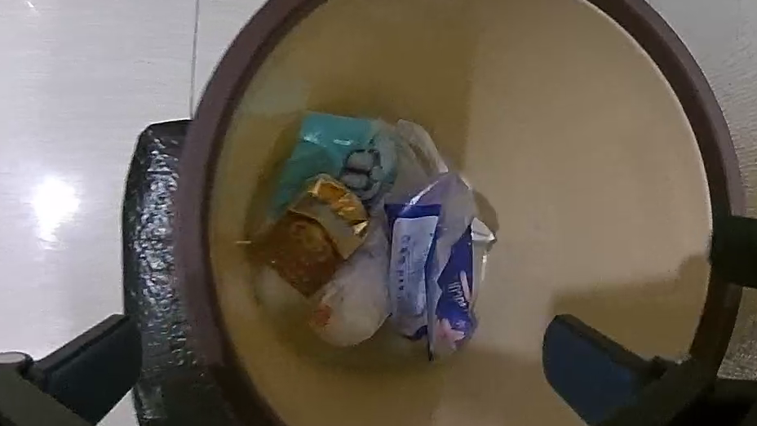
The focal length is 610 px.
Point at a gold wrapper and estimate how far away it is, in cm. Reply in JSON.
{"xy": [318, 233], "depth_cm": 40.1}
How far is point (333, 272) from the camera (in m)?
0.408
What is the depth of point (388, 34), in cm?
30.0
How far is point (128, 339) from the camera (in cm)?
13.0
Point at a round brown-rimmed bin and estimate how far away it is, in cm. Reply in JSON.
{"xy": [536, 68], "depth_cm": 31.3}
